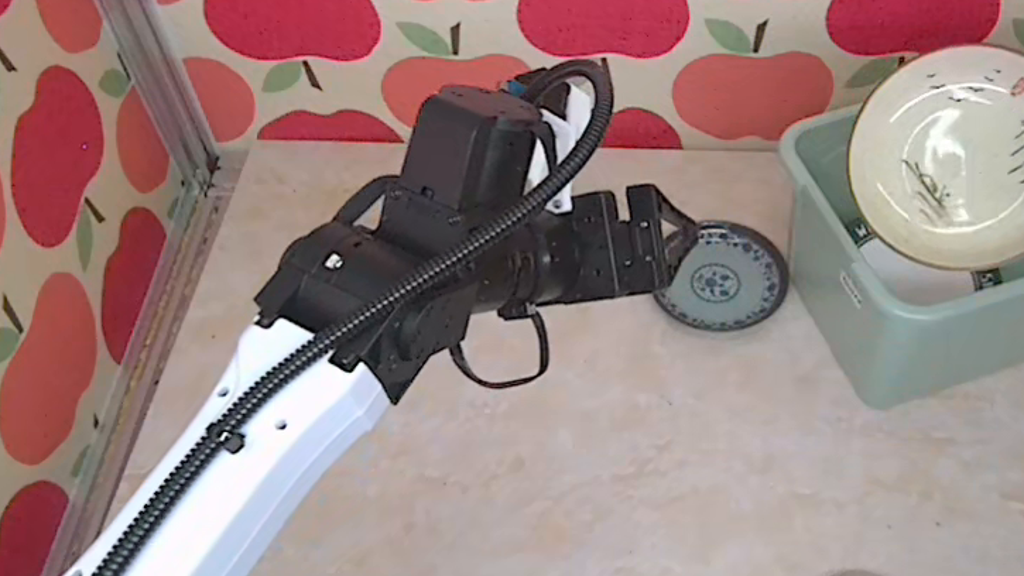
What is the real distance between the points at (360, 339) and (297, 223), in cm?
75.9
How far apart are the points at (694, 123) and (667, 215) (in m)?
0.607
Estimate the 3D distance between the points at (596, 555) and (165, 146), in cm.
72.1
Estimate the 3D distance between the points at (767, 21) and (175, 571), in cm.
87.9
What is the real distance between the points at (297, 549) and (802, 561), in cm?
45.1
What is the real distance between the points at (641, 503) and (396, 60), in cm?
57.5
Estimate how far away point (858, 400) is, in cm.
102.4
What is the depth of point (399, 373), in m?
0.501
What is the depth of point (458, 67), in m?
1.171
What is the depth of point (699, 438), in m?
1.003
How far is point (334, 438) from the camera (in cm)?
47.7
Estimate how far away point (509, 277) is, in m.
0.580
